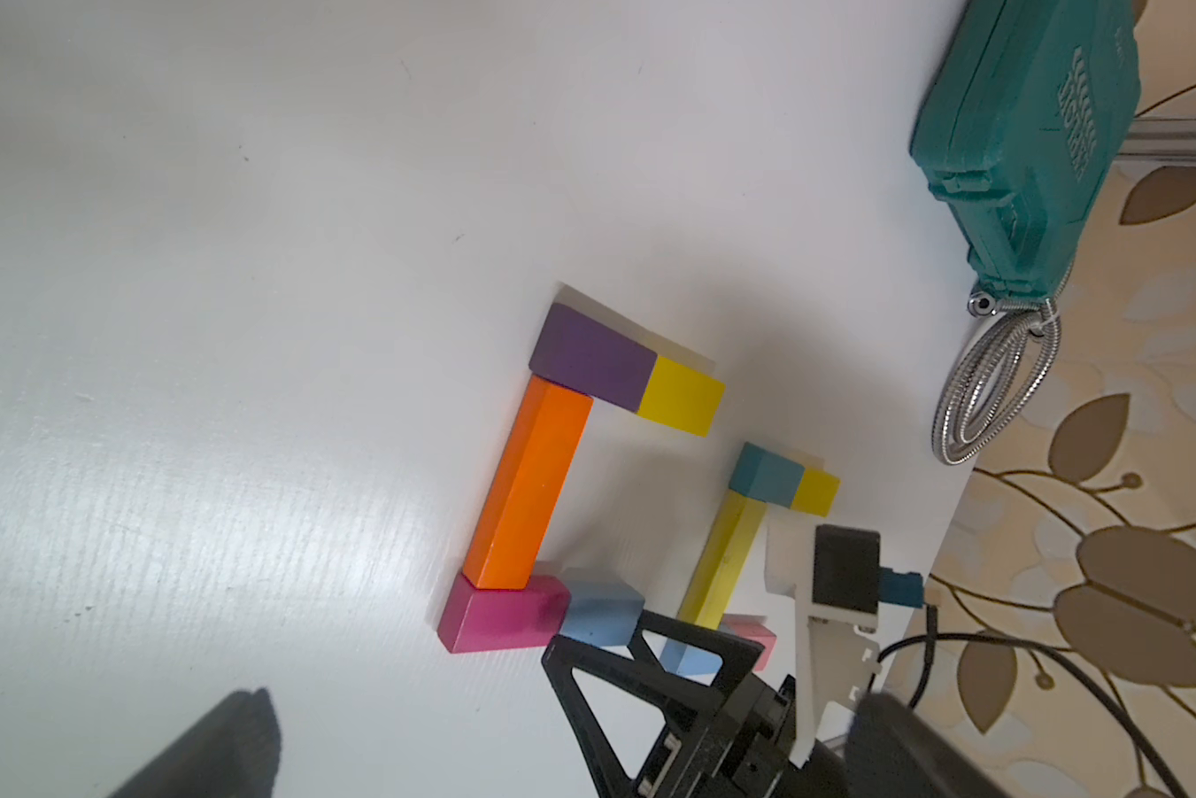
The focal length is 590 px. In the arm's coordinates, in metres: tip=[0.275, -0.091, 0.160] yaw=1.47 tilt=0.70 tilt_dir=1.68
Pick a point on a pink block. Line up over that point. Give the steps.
Pink block: pixel (490, 620)
Where the gripper would land: (289, 432)
Error right in the image ≈ 0.067 m
Error up in the image ≈ -0.099 m
Image right, in the arm's axes = (cos(yaw), sin(yaw)) = (cos(1.47), sin(1.47)) = (0.101, 0.995)
Image up, in the arm's axes = (-sin(yaw), cos(yaw)) = (-0.995, 0.101)
Move = error right · image right + error up · image up = 0.067 · (0.101, 0.995) + (-0.099) · (-0.995, 0.101) = (0.105, 0.057) m
Goal = tip + move = (0.275, -0.091) + (0.105, 0.057) = (0.380, -0.034) m
Length of the move = √(0.105² + 0.057²) = 0.119 m
Lined up to begin with (within 0.02 m)? 0.119 ≥ 0.02, so no
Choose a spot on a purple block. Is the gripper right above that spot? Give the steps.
Purple block: pixel (585, 358)
Where the gripper would land: (289, 432)
Error right in the image ≈ 0.117 m
Error up in the image ≈ 0.007 m
Image right, in the arm's axes = (cos(yaw), sin(yaw)) = (cos(1.47), sin(1.47)) = (0.101, 0.995)
Image up, in the arm's axes = (-sin(yaw), cos(yaw)) = (-0.995, 0.101)
Move = error right · image right + error up · image up = 0.117 · (0.101, 0.995) + 0.007 · (-0.995, 0.101) = (0.005, 0.117) m
Goal = tip + move = (0.275, -0.091) + (0.005, 0.117) = (0.280, 0.026) m
Length of the move = √(0.005² + 0.117²) = 0.117 m
Lined up (within 0.02 m)? 0.117 ≥ 0.02, so no
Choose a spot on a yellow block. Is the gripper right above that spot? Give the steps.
Yellow block: pixel (680, 402)
Where the gripper would land: (289, 432)
Error right in the image ≈ 0.180 m
Error up in the image ≈ -0.026 m (as if seen from straight overhead; perspective puts the point's pixel above the landing spot)
Image right, in the arm's axes = (cos(yaw), sin(yaw)) = (cos(1.47), sin(1.47)) = (0.101, 0.995)
Image up, in the arm's axes = (-sin(yaw), cos(yaw)) = (-0.995, 0.101)
Move = error right · image right + error up · image up = 0.180 · (0.101, 0.995) + (-0.026) · (-0.995, 0.101) = (0.044, 0.176) m
Goal = tip + move = (0.275, -0.091) + (0.044, 0.176) = (0.319, 0.085) m
Length of the move = √(0.044² + 0.176²) = 0.181 m
Lined up (within 0.02 m)? 0.181 ≥ 0.02, so no
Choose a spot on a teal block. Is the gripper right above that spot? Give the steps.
Teal block: pixel (768, 476)
Where the gripper would land: (289, 432)
Error right in the image ≈ 0.270 m
Error up in the image ≈ -0.094 m
Image right, in the arm's axes = (cos(yaw), sin(yaw)) = (cos(1.47), sin(1.47)) = (0.101, 0.995)
Image up, in the arm's axes = (-sin(yaw), cos(yaw)) = (-0.995, 0.101)
Move = error right · image right + error up · image up = 0.270 · (0.101, 0.995) + (-0.094) · (-0.995, 0.101) = (0.121, 0.259) m
Goal = tip + move = (0.275, -0.091) + (0.121, 0.259) = (0.396, 0.168) m
Length of the move = √(0.121² + 0.259²) = 0.286 m
Lined up (within 0.02 m)? 0.286 ≥ 0.02, so no
